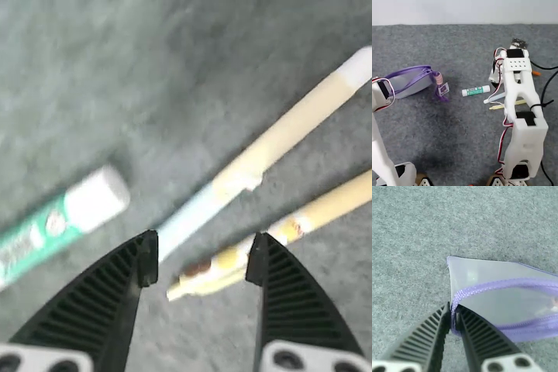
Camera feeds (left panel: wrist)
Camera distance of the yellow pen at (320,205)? I'd estimate 6.2 in.
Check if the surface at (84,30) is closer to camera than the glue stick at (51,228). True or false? True.
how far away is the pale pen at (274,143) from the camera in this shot Maybe 5.8 in.
